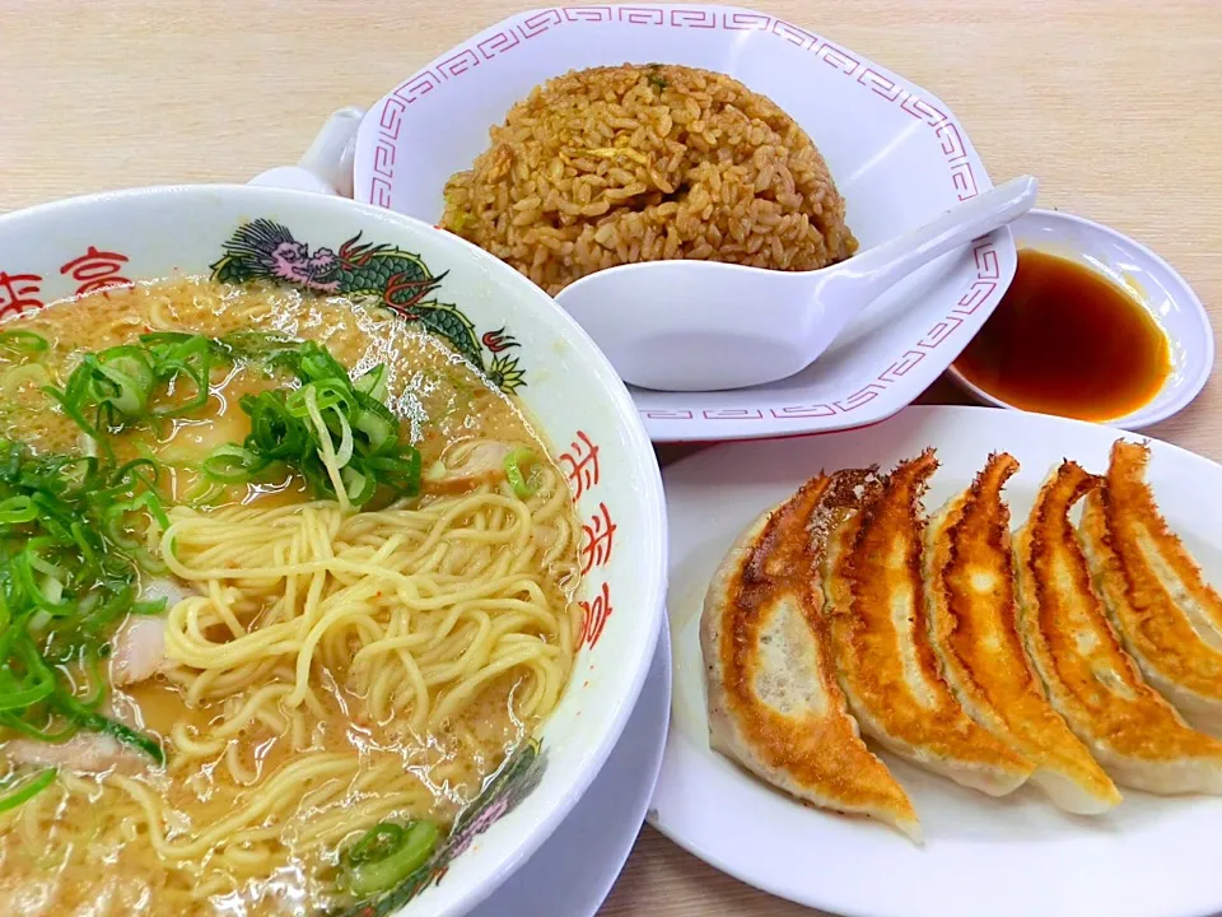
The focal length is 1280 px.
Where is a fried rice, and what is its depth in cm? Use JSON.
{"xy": [648, 178], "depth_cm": 39.8}
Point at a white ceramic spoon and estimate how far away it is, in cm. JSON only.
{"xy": [759, 302], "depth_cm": 37.8}
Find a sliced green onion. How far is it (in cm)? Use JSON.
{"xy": [387, 856], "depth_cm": 26.2}
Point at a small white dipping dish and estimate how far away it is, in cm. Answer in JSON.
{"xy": [1143, 289], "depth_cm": 44.7}
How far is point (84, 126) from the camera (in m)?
0.460
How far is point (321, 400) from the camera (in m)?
0.298
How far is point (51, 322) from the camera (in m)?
0.325
